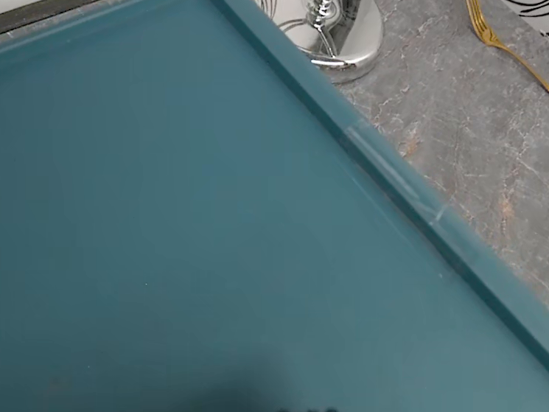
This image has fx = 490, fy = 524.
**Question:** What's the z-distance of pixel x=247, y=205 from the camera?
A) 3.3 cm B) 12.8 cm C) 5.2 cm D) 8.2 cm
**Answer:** B

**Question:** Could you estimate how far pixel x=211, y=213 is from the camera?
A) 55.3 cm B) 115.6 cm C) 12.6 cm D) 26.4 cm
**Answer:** C

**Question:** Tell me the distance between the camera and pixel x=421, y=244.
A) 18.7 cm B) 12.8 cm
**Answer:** B

